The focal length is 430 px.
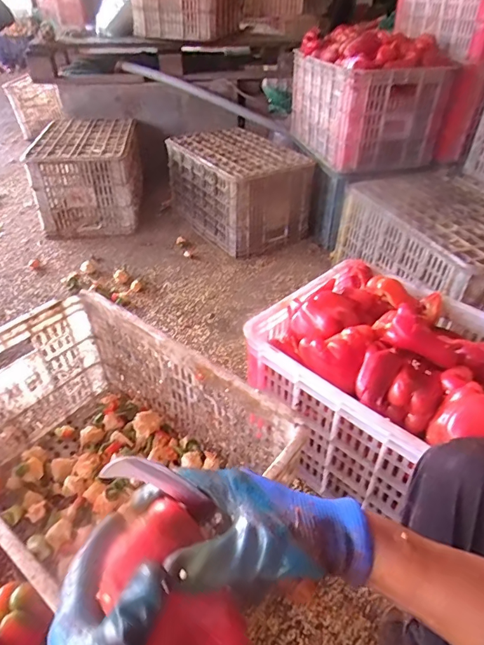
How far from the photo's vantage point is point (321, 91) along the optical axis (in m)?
1.41

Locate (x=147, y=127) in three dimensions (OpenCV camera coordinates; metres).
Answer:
(-0.460, -0.945, 2.062)

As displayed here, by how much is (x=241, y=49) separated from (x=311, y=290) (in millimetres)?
2002

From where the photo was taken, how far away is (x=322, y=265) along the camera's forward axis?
146.1 cm

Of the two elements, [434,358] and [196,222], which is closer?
[434,358]

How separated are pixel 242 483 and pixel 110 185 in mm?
1363

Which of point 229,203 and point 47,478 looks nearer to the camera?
point 47,478

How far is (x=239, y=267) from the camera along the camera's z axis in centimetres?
141.2

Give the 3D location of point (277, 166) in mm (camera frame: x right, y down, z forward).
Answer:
(119, -518, 1414)

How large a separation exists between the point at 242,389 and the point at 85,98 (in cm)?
175.2

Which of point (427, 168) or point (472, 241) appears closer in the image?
point (472, 241)

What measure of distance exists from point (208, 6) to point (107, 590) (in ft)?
6.78

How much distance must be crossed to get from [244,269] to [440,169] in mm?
730

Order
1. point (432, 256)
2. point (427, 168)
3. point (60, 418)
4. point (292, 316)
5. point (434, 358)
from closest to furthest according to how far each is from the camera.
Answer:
point (434, 358), point (292, 316), point (60, 418), point (432, 256), point (427, 168)

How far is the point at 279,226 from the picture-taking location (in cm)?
149.6

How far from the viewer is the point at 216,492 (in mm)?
311

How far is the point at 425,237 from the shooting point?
3.334 feet

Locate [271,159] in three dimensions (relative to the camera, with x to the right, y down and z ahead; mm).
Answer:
(101, -560, 1464)

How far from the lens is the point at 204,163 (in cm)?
140.2

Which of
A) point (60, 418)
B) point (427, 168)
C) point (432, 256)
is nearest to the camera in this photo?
point (60, 418)

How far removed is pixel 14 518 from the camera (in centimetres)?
73.6

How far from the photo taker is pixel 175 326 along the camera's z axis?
118.9 cm

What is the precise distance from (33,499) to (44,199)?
1082mm
